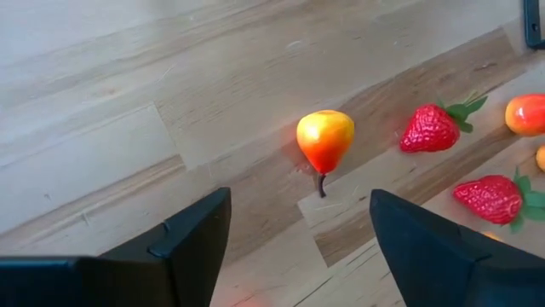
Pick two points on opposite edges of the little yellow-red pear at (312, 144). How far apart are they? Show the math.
Actual span ≈ 2.9 cm
Edges: (296, 136), (341, 159)
Span in the image = √((341 - 296)² + (159 - 136)²) = 51 px
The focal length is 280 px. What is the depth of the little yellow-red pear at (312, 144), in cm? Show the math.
Distance from the camera = focal length · actual span / span in the image = 280 · 2.9 / 51 = 15.9 cm
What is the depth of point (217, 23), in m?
0.16
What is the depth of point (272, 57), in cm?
16.9
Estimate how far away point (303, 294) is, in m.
0.16
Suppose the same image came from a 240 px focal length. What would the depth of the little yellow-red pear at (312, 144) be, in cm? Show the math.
Distance from the camera = focal length · actual span / span in the image = 240 · 2.9 / 51 = 13.6 cm
